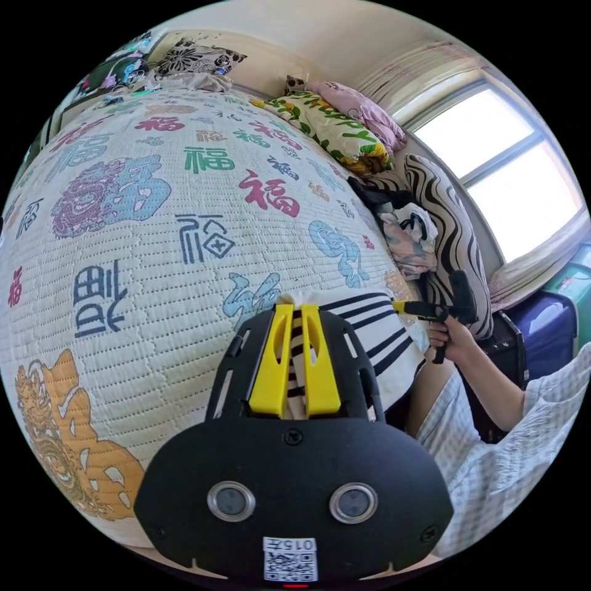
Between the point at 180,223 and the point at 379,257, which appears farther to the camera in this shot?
the point at 379,257

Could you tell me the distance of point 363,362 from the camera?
77mm

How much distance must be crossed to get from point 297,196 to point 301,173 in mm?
128

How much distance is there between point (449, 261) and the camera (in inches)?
17.60

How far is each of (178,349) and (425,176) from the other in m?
0.985

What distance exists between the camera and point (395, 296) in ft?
1.225

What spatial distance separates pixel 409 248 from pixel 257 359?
0.592m

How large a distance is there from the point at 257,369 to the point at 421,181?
3.036ft

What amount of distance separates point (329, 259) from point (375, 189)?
0.626 meters

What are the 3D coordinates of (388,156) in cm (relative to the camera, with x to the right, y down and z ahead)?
(51.3, -82.7, 70.1)

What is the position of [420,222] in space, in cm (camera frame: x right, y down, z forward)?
(38.9, -25.2, 44.1)

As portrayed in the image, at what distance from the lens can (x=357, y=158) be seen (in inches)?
25.36

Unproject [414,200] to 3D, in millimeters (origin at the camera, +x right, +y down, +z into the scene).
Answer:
(482, -422, 557)

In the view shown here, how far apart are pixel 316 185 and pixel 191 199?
30.6 cm

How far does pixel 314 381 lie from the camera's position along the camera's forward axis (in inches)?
2.74

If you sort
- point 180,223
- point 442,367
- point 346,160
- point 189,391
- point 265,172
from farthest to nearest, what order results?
point 346,160, point 442,367, point 265,172, point 180,223, point 189,391

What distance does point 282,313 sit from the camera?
112mm

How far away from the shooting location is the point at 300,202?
0.929 feet

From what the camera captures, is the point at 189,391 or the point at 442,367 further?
the point at 442,367

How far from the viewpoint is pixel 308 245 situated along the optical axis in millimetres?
246

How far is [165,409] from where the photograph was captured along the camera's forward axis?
0.091 m

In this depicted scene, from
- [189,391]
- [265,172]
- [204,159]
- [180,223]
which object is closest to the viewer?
[189,391]

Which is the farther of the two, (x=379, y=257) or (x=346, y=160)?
(x=346, y=160)
